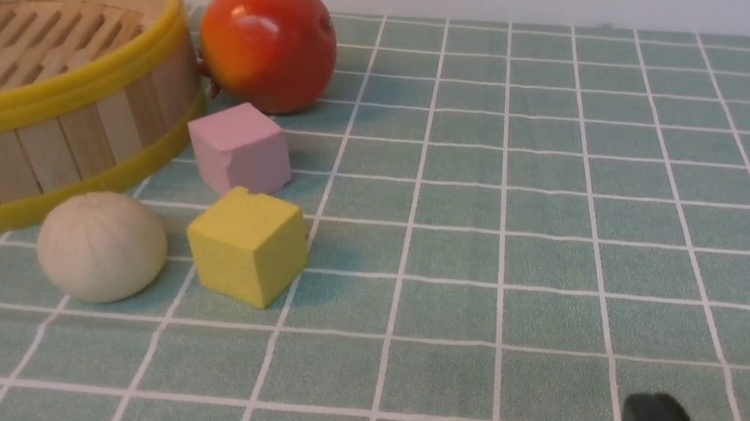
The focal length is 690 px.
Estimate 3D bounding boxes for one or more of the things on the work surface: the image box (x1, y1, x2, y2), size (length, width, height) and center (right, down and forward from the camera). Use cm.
- yellow cube: [187, 187, 308, 309]; [3.7, 3.6, 3.5]; [-5.4, 2.0, 31.6] cm

